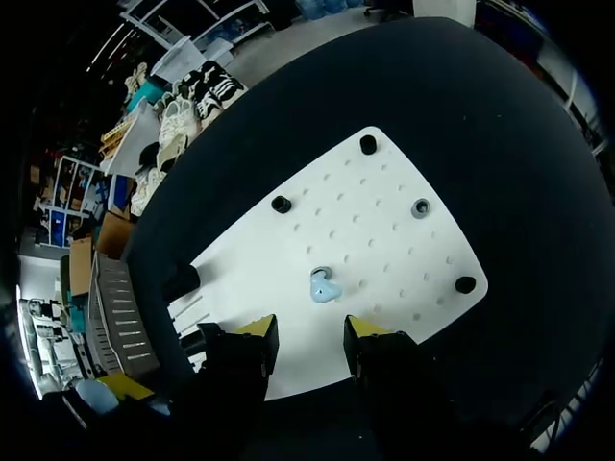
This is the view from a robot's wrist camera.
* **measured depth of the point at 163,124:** 0.553 m
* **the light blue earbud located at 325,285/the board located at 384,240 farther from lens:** the board
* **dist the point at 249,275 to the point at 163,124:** 0.839 m
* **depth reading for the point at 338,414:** 0.128 m
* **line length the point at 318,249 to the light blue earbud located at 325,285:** 0.041 m
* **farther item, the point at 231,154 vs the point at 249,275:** the point at 231,154
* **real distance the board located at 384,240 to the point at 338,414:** 0.154 m
